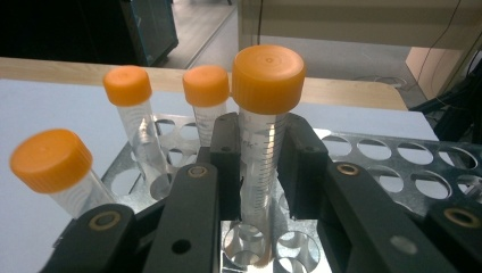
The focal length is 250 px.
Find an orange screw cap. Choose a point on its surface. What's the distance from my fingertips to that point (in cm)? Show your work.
Where the fingertips would meet: at (260, 150), depth ≈ 11.2 cm
Orange screw cap: at (268, 65), depth ≈ 6.1 cm
Forward = object depth − fingertip depth = 6.1 − 11.2 = -5.1 cm
Right of the fingertips ≈ -0.2 cm
Down from the fingertips ≈ -2.4 cm
Straight-line distance = √(forward² + right² + down²) = √((-5.1)² + (-0.2)² + (-2.4)²) = 5.6 cm
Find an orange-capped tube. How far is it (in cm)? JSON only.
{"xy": [205, 80], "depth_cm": 11.1}
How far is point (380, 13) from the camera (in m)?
1.18
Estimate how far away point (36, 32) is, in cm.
113.5
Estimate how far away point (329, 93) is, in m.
0.36
